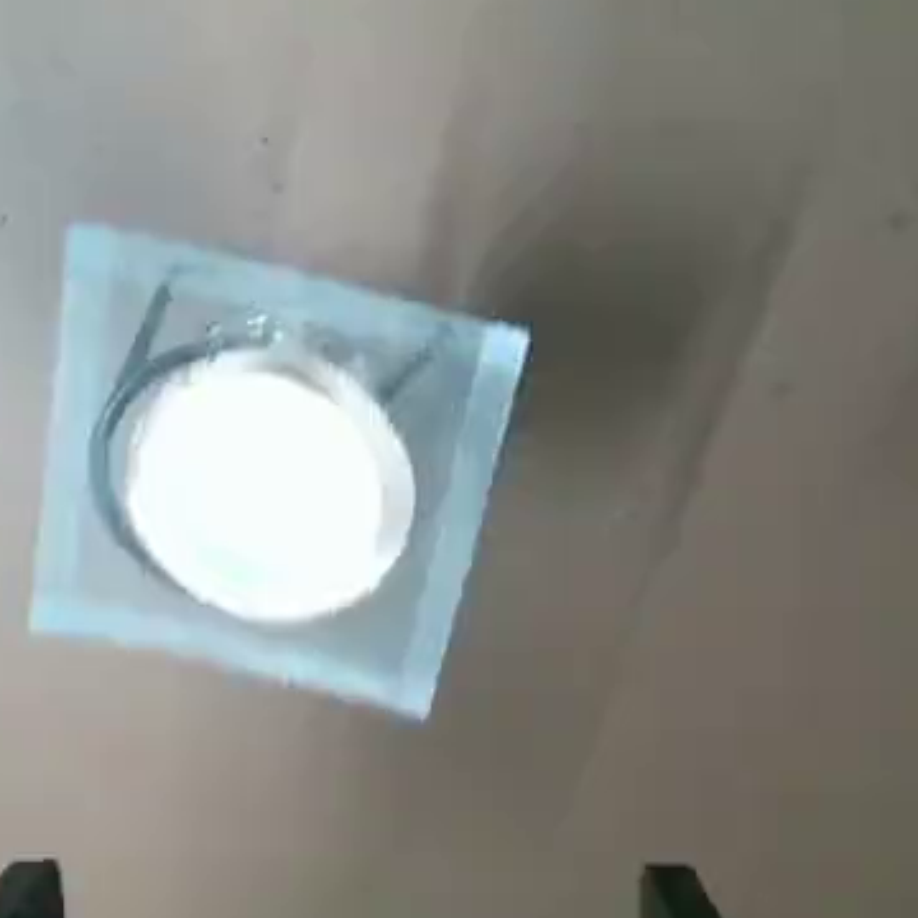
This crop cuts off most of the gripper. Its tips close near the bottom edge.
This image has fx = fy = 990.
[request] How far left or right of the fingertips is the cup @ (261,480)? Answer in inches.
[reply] 1.4 inches left
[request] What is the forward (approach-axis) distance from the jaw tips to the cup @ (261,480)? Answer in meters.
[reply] 0.140 meters
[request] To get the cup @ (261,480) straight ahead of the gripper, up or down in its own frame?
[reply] up
